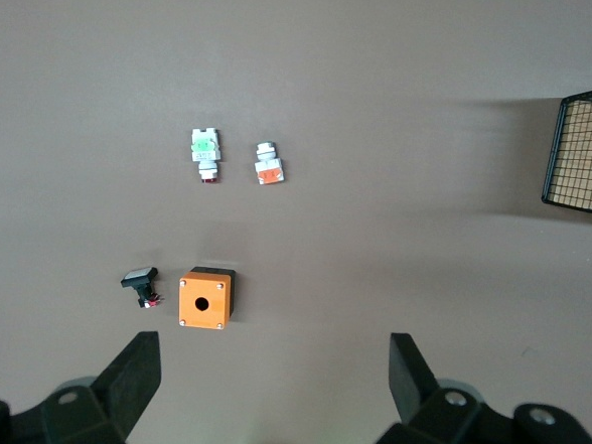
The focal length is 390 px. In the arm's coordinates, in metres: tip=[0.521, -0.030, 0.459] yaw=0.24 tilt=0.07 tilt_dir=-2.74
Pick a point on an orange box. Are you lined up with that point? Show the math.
Orange box: pixel (207, 288)
Spot straight below the gripper: (314, 217)
Error right in the picture ≈ -0.160 m
Error up in the picture ≈ -0.100 m
Picture right, in the arm's axes = (cos(yaw), sin(yaw)) = (cos(0.24), sin(0.24)) = (0.971, 0.238)
Picture up, in the arm's axes = (-sin(yaw), cos(yaw)) = (-0.238, 0.971)
Move = error right × picture right + error up × picture up = -0.160 × (0.971, 0.238) + (-0.100) × (-0.238, 0.971) = (-0.132, -0.135) m
New position = tip + move = (0.521, -0.030) + (-0.132, -0.135) = (0.389, -0.165) m
Distance to move = √((-0.132)² + (-0.135)²) = 0.189 m
Lined up (within 0.02 m)? 0.189 ≥ 0.02, so no
